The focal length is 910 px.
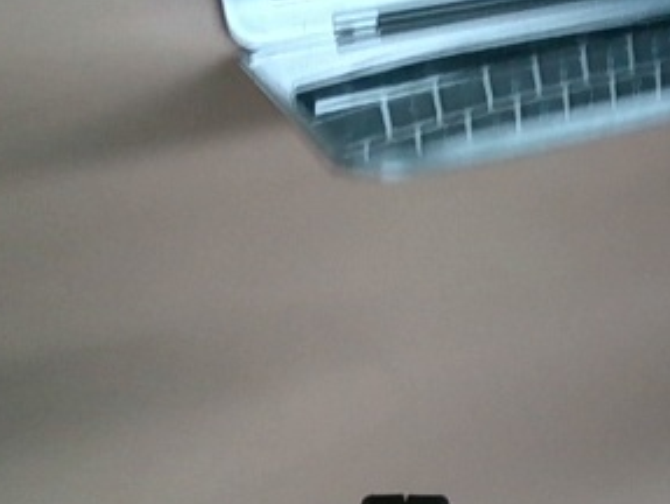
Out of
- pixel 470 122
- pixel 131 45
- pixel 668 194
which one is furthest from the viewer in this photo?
pixel 668 194

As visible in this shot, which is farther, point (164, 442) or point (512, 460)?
point (512, 460)

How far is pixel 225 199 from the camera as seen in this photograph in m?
0.325

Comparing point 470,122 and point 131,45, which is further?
point 131,45

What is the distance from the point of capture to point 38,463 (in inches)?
13.92

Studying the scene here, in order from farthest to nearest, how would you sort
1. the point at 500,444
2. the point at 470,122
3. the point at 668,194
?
the point at 500,444 > the point at 668,194 > the point at 470,122

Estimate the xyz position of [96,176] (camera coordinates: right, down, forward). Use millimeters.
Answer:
(-78, -26, 313)

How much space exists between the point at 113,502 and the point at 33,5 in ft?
0.621

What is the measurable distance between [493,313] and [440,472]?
0.256 ft

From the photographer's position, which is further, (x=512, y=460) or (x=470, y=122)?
(x=512, y=460)

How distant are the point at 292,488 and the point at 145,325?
0.097 m

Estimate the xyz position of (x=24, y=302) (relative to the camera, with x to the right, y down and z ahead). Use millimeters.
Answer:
(-104, 17, 327)

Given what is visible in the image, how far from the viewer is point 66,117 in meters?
0.304

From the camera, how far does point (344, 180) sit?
1.085 feet

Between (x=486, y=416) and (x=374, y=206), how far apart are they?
0.371 ft

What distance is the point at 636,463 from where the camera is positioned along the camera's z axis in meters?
0.418

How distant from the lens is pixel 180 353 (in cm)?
34.7

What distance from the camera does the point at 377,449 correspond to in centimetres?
38.3

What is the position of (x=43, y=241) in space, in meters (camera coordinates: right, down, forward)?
(-0.096, -0.004, 0.319)

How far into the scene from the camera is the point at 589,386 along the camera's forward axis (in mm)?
393

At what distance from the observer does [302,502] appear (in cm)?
38.6

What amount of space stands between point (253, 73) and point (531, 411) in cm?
19.3

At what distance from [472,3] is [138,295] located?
0.512ft
